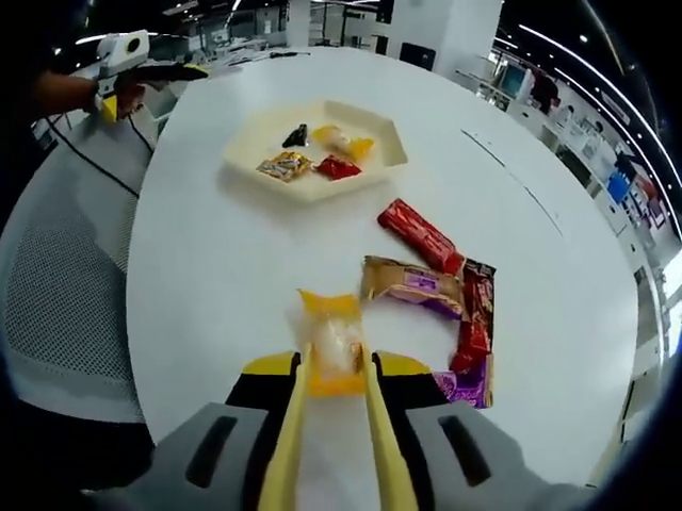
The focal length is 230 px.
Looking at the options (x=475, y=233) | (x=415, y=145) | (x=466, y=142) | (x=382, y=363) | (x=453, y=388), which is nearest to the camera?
(x=382, y=363)

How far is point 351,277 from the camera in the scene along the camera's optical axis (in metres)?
0.172

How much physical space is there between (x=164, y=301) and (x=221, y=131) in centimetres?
28.6

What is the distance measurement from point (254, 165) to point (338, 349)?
0.697 ft

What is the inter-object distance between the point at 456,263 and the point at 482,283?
1.16 inches

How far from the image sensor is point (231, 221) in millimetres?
193

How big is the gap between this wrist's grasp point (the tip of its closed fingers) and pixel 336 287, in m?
0.052

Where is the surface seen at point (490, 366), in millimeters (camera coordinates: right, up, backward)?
(112, -81, -122)

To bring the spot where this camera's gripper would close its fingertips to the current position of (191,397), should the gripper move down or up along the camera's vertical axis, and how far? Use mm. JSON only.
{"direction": "down", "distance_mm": 45}

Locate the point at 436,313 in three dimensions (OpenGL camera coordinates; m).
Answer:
(0.076, -0.044, -0.159)

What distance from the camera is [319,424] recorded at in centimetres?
11.4

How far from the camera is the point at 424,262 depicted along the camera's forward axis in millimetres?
183

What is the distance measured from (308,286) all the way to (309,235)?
47mm

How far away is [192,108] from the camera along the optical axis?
1.226 ft

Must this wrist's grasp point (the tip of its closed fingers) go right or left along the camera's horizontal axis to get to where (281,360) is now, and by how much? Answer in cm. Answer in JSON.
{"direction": "left", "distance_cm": 3.6}

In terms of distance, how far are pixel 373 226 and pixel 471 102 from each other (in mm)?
775

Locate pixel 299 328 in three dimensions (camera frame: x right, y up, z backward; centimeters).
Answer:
(-2.6, -5.0, -14.8)

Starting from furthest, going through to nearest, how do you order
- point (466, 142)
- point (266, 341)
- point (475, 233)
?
point (466, 142) > point (475, 233) > point (266, 341)

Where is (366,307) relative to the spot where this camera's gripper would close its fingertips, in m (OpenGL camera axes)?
(0.009, 0.019, -0.031)

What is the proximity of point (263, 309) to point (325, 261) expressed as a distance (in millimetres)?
61

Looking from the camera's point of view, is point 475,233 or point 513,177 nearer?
point 475,233

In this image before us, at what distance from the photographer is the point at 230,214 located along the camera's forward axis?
19.8 cm

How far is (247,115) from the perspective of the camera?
32.3 cm

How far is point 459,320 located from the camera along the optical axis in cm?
15.6

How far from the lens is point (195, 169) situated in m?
0.235

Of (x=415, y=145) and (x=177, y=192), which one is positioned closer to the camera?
(x=177, y=192)

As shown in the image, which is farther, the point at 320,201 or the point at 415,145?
the point at 415,145
